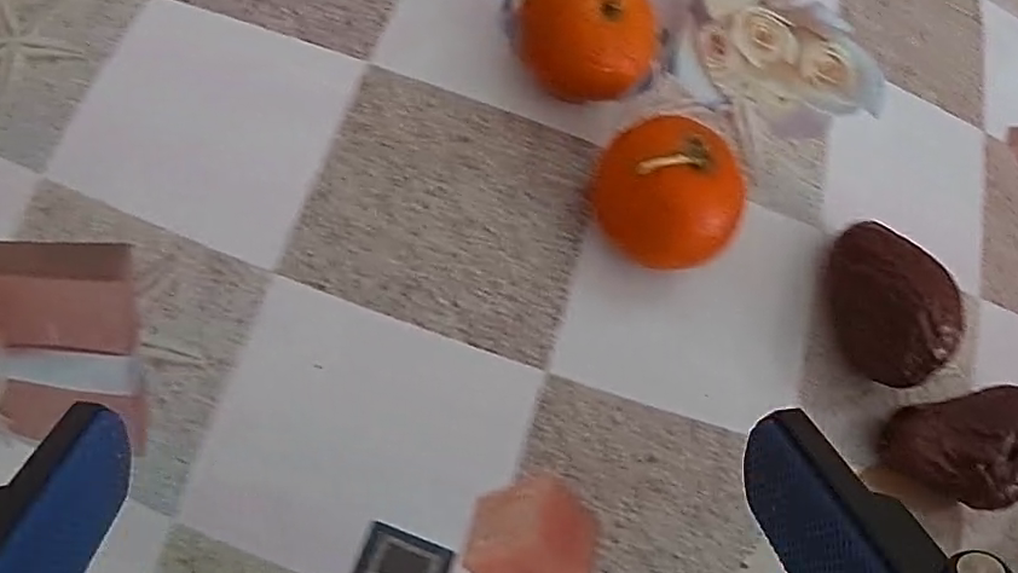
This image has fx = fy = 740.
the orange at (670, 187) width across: 3 centimeters
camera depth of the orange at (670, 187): 16 centimeters
